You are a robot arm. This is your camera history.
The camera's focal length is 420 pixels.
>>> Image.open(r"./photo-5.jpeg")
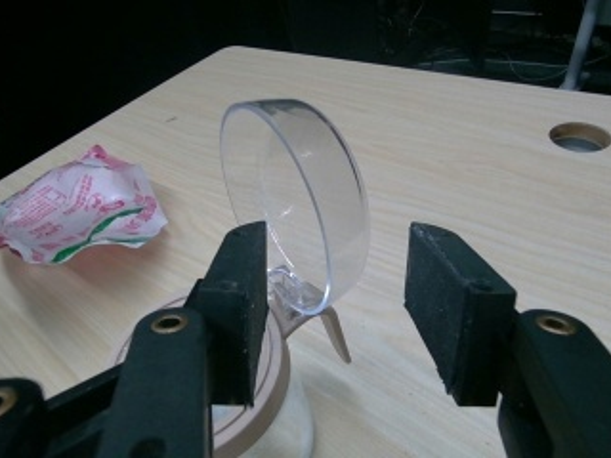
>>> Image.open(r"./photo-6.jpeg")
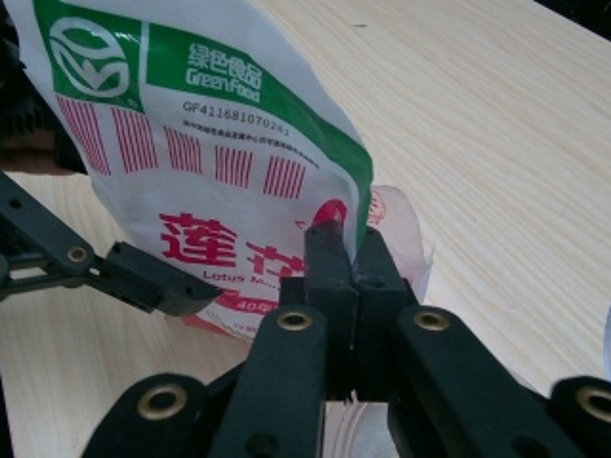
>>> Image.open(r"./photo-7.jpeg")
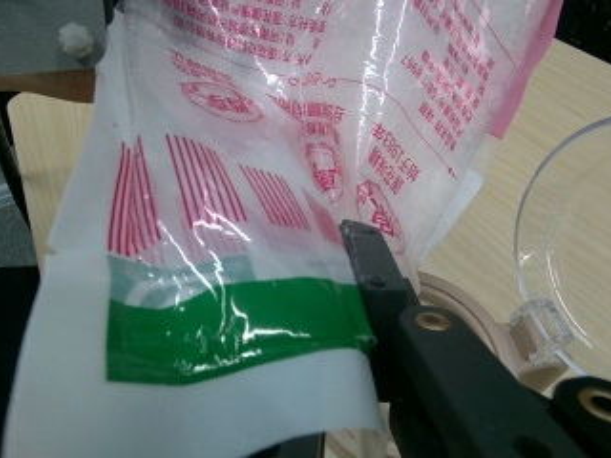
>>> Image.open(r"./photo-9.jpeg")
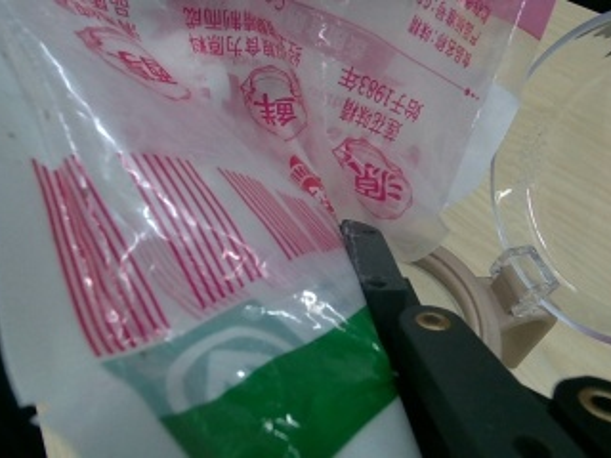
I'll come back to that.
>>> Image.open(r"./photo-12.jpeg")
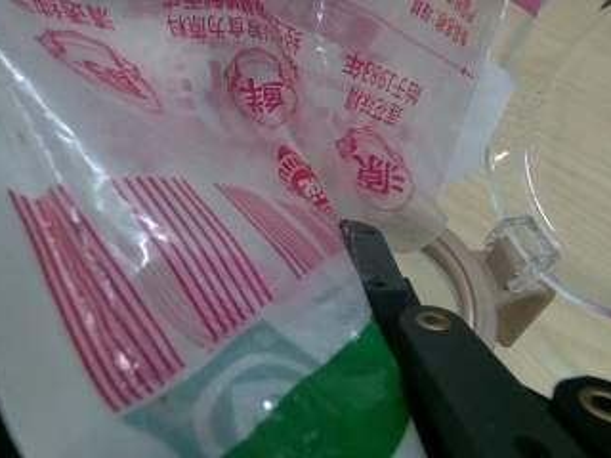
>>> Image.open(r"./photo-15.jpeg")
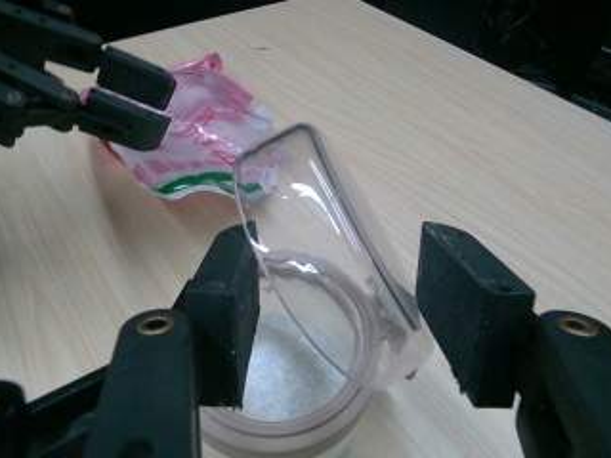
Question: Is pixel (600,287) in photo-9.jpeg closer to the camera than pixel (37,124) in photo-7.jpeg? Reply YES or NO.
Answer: YES

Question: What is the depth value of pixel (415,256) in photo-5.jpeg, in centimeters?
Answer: 9.5

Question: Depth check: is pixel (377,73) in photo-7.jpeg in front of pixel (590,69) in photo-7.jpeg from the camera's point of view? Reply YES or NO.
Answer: YES

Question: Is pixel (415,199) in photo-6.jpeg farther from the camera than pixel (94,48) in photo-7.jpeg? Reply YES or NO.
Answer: YES

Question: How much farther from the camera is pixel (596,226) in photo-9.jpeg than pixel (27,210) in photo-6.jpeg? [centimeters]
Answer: 14.7

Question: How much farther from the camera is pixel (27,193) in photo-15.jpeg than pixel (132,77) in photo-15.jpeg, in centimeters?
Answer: 8.2

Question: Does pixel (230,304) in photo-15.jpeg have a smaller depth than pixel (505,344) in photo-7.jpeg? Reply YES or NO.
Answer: YES

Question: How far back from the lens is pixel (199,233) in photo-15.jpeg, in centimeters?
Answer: 30.2

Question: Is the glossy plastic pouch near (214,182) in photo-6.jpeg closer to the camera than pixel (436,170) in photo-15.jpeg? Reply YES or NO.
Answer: YES

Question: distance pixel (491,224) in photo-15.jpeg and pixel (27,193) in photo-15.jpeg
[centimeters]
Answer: 36.2

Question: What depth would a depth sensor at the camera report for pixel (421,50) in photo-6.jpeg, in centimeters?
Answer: 41.6

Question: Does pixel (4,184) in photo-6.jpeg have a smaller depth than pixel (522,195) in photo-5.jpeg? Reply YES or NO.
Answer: YES

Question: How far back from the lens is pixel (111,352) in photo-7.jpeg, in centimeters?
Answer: 6.0

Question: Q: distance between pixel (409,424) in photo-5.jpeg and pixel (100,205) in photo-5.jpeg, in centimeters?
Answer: 29.7

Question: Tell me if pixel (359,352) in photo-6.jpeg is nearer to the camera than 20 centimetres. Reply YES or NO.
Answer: YES

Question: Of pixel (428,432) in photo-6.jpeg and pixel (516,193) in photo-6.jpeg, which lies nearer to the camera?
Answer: pixel (428,432) in photo-6.jpeg

